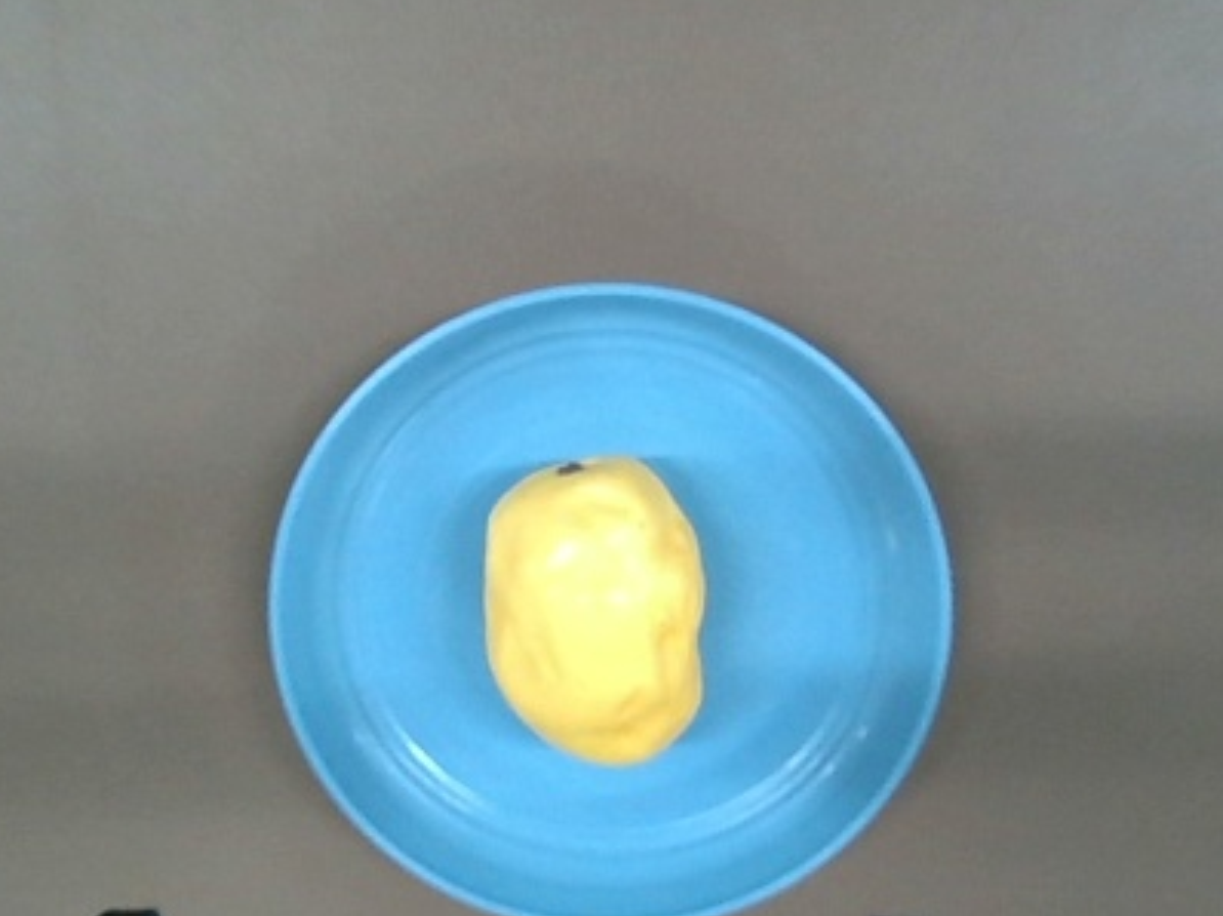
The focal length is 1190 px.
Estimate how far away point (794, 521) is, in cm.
35.9
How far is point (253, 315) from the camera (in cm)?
35.0
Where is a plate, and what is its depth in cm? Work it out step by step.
Location: (825, 640)
Edge pixels: (268, 608), (951, 608)
Size in pixels = 951 − 268 = 683 px
True size ≈ 20.3 cm
Depth = focal length × true size ÷ size in pixels = 1190 × 20.3 ÷ 683 = 35.4 cm
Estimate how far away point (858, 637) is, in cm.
36.4
